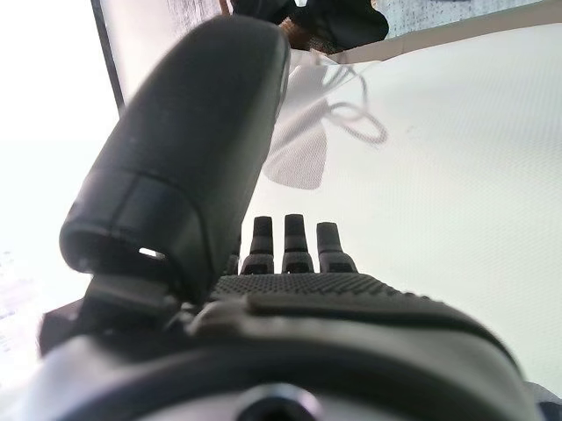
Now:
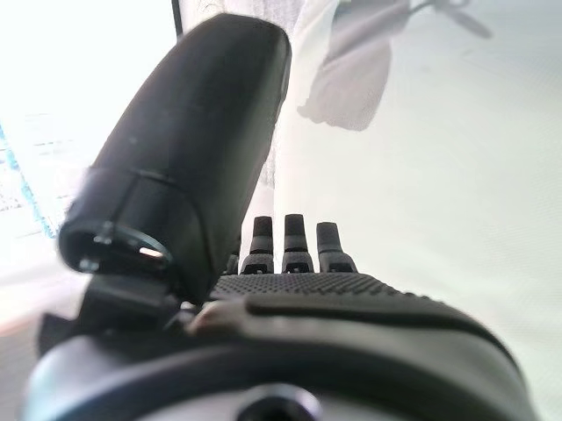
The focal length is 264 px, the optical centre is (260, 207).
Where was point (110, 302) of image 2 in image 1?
on the gripper
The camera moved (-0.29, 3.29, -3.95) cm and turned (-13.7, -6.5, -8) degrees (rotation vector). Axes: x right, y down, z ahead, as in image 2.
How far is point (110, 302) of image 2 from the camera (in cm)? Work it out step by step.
Match in image 1: it moves with the camera, so can't triangulate
Depth by eye ≈ 5.6 cm
